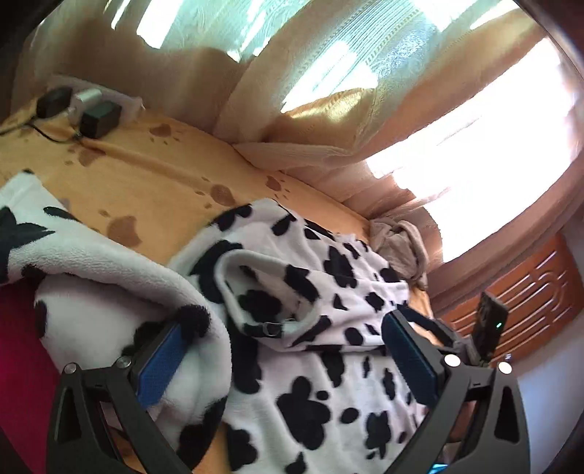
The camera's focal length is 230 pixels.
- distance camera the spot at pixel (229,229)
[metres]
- 0.264 metres
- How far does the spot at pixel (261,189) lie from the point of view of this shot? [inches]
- 15.1 inches
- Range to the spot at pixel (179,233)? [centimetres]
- 23.6 centimetres
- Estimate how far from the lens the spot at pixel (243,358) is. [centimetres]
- 18.6 centimetres
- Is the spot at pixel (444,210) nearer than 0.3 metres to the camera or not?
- no
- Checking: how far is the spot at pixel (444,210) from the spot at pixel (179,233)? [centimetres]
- 75.5 centimetres
